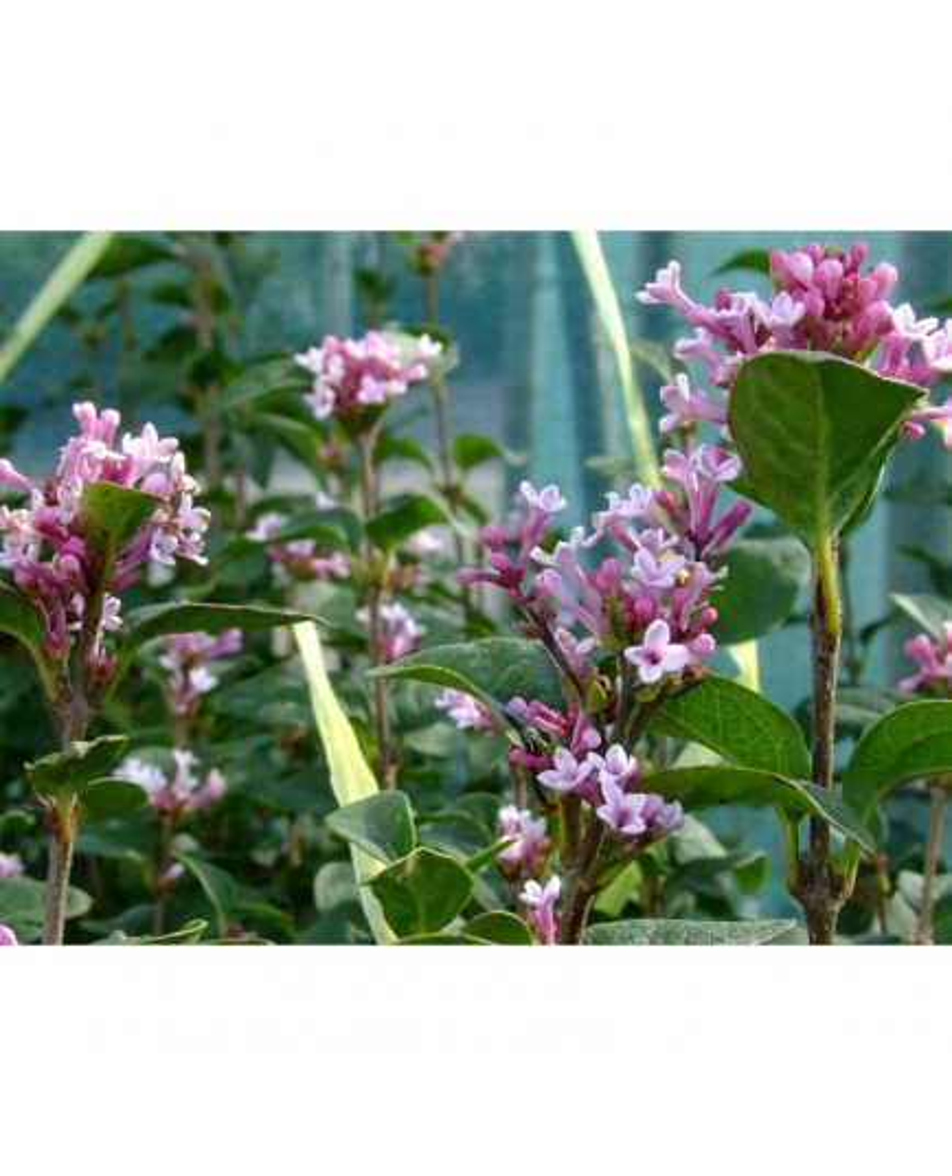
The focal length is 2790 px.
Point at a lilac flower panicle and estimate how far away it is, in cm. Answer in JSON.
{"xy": [363, 374], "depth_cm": 103.9}
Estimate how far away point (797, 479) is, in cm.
60.6
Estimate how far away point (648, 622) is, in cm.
61.8
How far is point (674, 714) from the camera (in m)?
0.641
